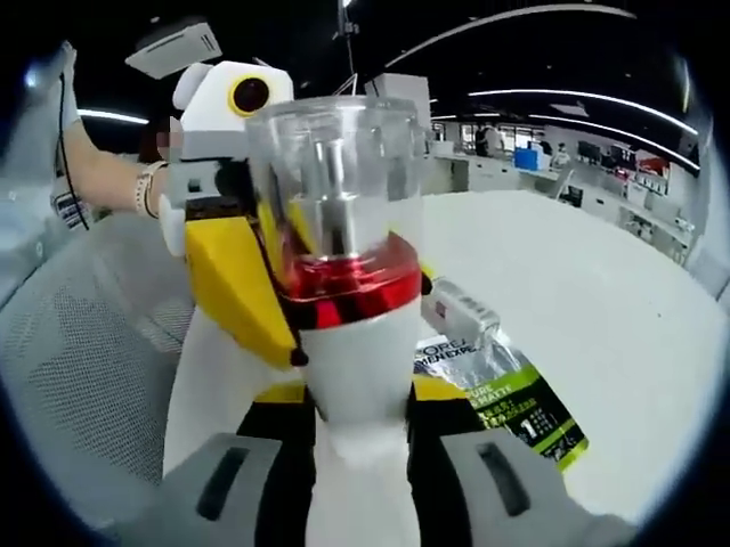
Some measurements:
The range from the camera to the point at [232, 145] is 109 millimeters.
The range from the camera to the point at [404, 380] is 77 millimeters.
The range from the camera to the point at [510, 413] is 119 millimeters.
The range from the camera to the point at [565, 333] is 173 millimeters.
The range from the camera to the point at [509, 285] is 256 millimeters.
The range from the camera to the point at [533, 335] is 181 millimeters.
